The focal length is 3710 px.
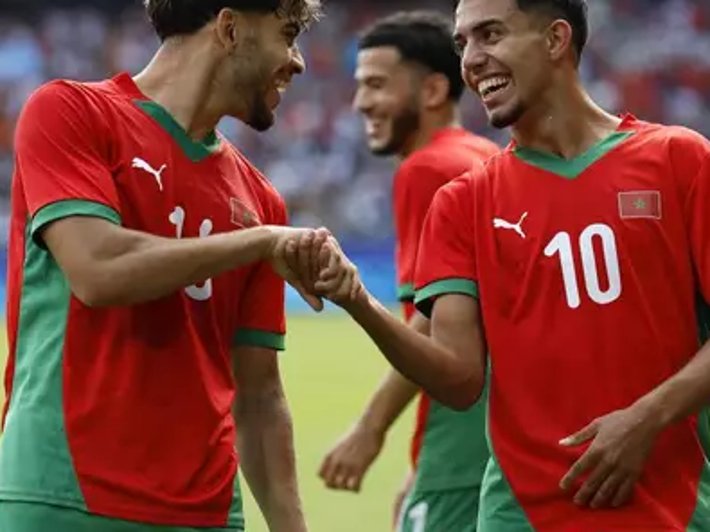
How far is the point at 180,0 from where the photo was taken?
8.74 meters

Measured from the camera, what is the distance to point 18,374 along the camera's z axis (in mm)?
8279

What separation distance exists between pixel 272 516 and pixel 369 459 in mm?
3186

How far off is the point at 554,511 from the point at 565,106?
3.70 ft

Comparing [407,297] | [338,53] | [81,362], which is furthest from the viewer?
[338,53]

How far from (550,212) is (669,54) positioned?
5843cm

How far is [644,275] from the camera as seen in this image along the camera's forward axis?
8.45 meters

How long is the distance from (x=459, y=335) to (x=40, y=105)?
1.18m

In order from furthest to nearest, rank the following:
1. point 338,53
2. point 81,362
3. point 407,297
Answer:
point 338,53 > point 407,297 > point 81,362

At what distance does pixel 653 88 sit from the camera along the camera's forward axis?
66.0 m

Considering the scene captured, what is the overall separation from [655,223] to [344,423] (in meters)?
22.4

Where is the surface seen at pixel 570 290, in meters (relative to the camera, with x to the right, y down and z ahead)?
(0.49, 0.06, 8.47)

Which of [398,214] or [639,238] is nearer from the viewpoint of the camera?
[639,238]

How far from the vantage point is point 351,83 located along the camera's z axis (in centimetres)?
6908

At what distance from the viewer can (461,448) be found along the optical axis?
12.2 m

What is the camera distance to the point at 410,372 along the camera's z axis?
856cm

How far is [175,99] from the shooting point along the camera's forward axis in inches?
343

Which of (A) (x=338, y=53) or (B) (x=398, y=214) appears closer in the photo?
(B) (x=398, y=214)

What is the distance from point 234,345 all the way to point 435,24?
5041 mm

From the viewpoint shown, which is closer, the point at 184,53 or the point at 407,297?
the point at 184,53

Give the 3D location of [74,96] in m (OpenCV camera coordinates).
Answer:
(-0.62, -0.38, 8.26)

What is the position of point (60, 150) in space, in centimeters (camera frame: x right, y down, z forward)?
(-64, -25, 808)

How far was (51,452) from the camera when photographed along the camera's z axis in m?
8.05
